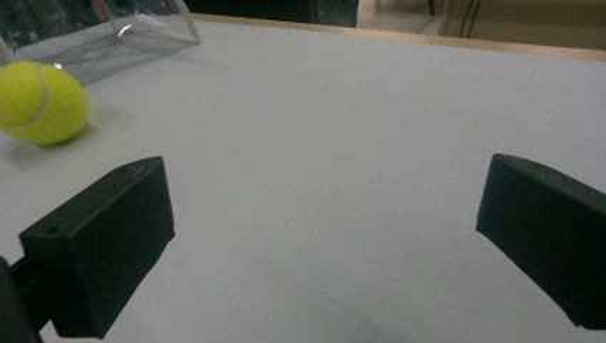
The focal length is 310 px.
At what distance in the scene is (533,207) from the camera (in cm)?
7.3

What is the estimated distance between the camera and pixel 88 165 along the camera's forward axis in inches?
9.50

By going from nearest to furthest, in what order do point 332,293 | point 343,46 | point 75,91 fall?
point 332,293 < point 75,91 < point 343,46

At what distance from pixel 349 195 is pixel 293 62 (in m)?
0.234

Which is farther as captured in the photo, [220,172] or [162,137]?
[162,137]

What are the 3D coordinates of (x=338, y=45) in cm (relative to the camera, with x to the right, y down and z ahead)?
(4.6, -16.4, 40.5)

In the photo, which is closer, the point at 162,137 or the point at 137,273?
the point at 137,273

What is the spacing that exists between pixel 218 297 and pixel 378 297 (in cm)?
7.5

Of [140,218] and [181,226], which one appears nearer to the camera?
[140,218]

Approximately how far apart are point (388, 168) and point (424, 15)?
279.1cm

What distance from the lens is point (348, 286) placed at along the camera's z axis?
0.485 feet

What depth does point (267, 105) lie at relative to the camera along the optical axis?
29.3 centimetres

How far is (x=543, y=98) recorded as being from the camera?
0.257 metres

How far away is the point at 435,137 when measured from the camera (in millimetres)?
230

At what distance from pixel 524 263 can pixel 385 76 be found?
275 millimetres

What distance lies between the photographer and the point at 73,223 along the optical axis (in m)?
0.057

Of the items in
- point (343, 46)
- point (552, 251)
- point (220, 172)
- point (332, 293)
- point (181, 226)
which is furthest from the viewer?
point (343, 46)

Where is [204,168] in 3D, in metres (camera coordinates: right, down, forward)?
(-0.072, -0.002, 0.227)

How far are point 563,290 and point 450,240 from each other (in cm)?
9.7

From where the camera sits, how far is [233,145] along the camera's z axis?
247mm

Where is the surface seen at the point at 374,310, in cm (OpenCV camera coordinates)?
(3.1, 6.2, 13.8)

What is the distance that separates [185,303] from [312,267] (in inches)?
2.48

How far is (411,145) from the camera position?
0.739 feet
